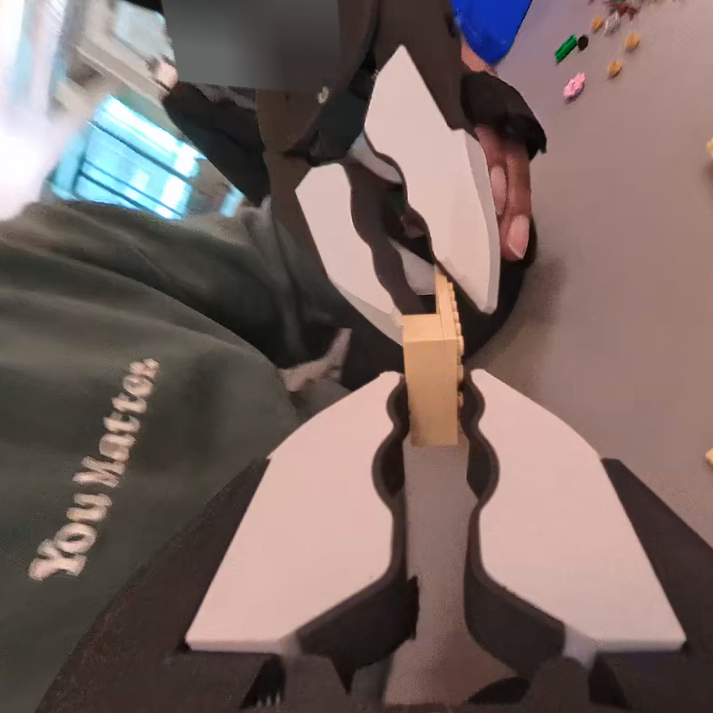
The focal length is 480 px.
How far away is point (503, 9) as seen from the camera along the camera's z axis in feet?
1.379

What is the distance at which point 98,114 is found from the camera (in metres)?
5.661

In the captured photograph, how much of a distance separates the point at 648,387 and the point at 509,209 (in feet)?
0.280

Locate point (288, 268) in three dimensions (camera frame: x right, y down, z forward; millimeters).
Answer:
(-51, -73, 449)

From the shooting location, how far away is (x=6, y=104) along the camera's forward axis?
5.147 meters

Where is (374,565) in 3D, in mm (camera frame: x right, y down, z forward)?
(4, 32, 70)

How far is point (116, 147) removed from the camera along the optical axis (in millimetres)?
5689

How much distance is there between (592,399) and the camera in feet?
0.605

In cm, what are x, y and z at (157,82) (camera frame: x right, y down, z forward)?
(-179.7, -258.7, 540.6)

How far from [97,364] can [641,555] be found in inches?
11.32

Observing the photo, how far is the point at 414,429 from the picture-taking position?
0.413ft

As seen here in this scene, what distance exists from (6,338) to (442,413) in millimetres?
264

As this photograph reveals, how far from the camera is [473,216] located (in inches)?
5.95

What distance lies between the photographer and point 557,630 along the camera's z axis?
5.7 cm

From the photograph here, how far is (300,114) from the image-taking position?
0.669 feet
